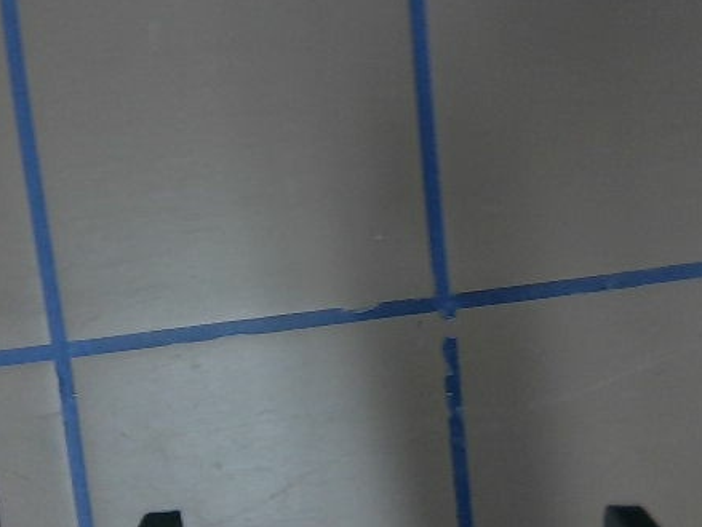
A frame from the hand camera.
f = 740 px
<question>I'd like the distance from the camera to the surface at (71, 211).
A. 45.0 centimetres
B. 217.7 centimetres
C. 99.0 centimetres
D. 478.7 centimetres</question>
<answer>A</answer>
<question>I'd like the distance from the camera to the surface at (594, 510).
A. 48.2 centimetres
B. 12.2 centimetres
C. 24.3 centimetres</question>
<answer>A</answer>
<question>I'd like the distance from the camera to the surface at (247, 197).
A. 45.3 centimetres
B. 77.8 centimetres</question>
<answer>A</answer>
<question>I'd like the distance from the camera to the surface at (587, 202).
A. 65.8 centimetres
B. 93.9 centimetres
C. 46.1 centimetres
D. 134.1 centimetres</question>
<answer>C</answer>
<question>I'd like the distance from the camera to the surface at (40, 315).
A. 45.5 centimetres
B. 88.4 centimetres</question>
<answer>A</answer>
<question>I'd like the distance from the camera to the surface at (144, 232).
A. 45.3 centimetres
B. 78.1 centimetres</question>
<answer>A</answer>
